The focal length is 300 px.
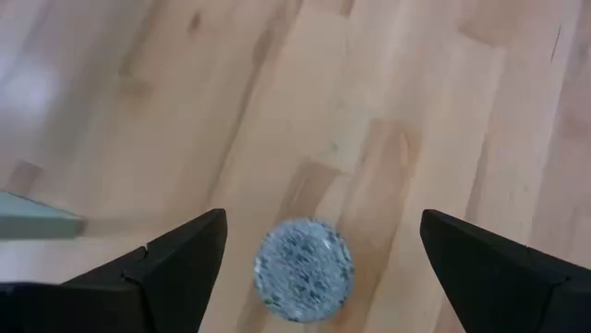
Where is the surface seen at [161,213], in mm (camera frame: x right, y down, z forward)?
(-108, 34, 234)

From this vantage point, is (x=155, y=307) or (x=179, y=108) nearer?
(x=155, y=307)

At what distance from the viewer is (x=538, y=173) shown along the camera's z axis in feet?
0.742

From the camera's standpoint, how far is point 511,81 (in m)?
0.240

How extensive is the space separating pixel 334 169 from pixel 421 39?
134mm

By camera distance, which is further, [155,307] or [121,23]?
[121,23]

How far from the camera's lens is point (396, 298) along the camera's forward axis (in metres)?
0.215

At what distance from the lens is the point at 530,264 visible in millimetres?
66

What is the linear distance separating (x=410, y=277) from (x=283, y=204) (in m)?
0.108

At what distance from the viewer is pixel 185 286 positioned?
7.6cm

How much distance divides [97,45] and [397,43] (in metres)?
0.263

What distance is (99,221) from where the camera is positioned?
0.773ft

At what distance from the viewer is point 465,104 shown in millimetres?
238

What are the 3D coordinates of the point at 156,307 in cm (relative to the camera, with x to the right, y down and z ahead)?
(-3.0, 3.0, 6.4)

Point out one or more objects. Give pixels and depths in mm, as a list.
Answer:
- blue patterned holder (305, 271): 183 mm

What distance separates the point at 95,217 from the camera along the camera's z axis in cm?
23.6

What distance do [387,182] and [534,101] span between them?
13.6 cm

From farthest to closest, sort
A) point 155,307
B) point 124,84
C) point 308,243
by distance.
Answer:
point 124,84
point 308,243
point 155,307
